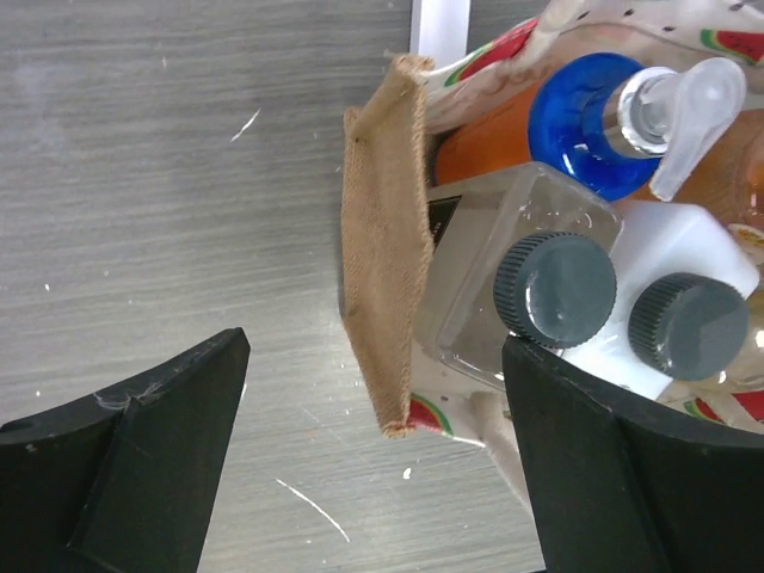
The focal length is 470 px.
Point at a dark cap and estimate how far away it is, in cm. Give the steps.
Pixel: (555, 277)
Endpoints: (497, 269), (612, 307)
Span in the image = sqrt((612 - 497)**2 + (307 - 269)**2) = 121 px
Real span ~ 3.6 cm
Depth = focal length * real span / span in the image = 470 * 3.6 / 121 = 14.0 cm
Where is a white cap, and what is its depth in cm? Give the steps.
Pixel: (688, 108)
Endpoints: (644, 89), (713, 143)
Span in the image = sqrt((713 - 644)**2 + (143 - 89)**2) = 88 px
Real span ~ 2.6 cm
Depth = focal length * real span / span in the image = 470 * 2.6 / 88 = 13.9 cm
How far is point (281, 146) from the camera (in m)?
0.29
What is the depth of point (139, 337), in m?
0.30
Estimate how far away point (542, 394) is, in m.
0.11
